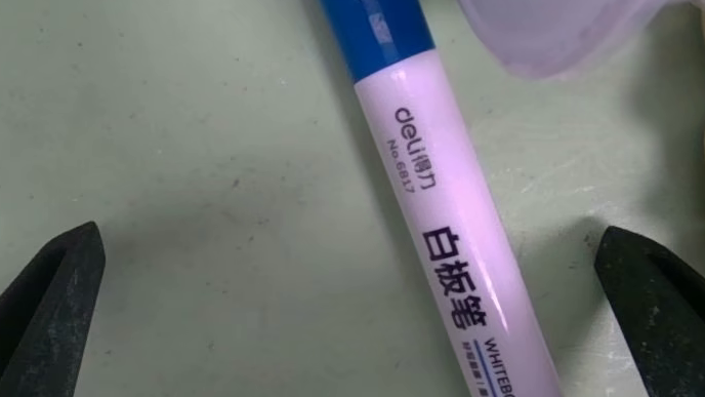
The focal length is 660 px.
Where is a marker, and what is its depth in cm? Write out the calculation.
Pixel: (470, 277)
Edges: (419, 258), (502, 226)
Apparent size = √((502 - 419)² + (258 - 226)²) = 89 px
Real size ≈ 1.5 cm
Depth = focal length · real size / apparent size = 660 · 1.5 / 89 = 11.1 cm
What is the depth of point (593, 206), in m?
0.127
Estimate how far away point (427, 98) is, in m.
0.111
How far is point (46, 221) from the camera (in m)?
0.130
